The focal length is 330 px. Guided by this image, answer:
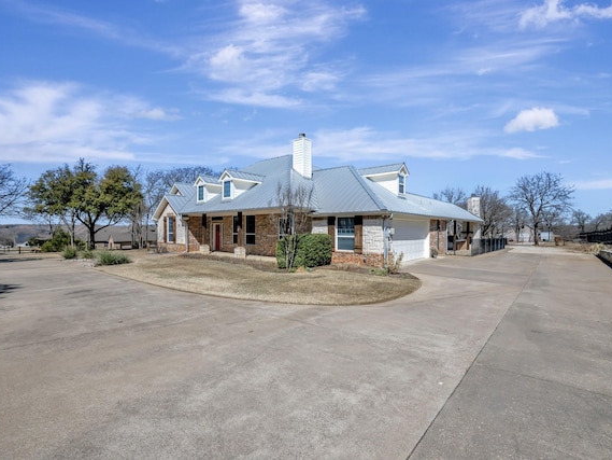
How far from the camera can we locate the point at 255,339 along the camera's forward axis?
19.1ft

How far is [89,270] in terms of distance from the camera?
16446 millimetres

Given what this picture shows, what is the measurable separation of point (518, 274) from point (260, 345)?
1353 cm

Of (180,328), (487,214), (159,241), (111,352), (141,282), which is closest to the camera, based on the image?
(111,352)

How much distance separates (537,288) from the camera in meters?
10.9

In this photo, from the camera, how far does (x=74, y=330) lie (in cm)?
654

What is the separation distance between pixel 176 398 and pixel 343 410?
1.90 metres

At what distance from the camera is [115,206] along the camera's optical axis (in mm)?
31472

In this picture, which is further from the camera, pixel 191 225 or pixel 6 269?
pixel 191 225

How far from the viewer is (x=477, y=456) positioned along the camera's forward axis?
279 cm

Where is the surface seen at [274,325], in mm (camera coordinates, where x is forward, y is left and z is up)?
(6688, 626, -1936)

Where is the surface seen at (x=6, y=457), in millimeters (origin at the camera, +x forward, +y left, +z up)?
(2823, 2491, -1893)

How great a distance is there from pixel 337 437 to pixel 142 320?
18.5 feet

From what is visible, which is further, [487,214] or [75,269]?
[487,214]

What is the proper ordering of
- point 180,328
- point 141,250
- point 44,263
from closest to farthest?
1. point 180,328
2. point 44,263
3. point 141,250

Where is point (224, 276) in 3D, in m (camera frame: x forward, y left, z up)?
(13.36, 3.28, -1.86)

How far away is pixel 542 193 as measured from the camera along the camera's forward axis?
49.5 m

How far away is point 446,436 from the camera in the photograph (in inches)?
121

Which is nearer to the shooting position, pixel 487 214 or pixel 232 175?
pixel 232 175

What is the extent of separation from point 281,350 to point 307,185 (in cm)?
1541

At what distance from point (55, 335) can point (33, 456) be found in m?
4.09

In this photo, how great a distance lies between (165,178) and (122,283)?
45055 mm

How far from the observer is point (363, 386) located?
4.09 metres
